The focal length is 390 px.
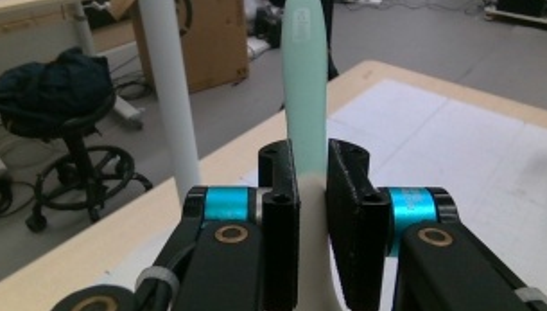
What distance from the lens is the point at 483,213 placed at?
471 mm

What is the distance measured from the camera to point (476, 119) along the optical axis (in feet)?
2.110

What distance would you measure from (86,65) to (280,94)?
1.176 meters

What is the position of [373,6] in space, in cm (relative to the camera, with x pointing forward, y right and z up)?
(330.2, 85.6, 126.8)

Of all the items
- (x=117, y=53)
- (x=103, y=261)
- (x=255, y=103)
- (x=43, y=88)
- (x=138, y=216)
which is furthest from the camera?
(x=117, y=53)

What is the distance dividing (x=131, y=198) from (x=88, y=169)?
0.206m

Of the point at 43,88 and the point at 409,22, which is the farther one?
the point at 409,22

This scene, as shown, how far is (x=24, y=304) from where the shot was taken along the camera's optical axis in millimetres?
384

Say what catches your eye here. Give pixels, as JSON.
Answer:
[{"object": "pale green utensil handle", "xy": [305, 74]}]

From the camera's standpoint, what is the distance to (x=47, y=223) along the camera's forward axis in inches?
52.44

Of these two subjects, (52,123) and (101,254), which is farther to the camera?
(52,123)

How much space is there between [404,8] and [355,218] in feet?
11.786

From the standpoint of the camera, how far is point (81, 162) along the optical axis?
48.83 inches

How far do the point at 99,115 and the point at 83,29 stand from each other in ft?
2.808

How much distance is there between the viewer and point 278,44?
258.9cm

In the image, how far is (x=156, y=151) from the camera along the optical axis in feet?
5.535

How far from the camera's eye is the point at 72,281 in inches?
15.98

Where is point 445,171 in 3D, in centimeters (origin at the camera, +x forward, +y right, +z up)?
(53.5, 23.7, -2.2)
